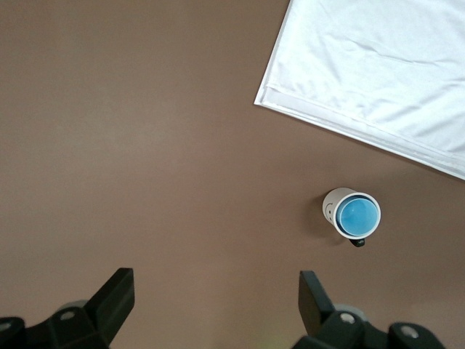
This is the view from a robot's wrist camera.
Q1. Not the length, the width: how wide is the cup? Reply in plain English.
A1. Approximately 11.7 cm.

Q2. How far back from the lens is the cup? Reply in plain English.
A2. The camera is 55.7 cm from the cup.

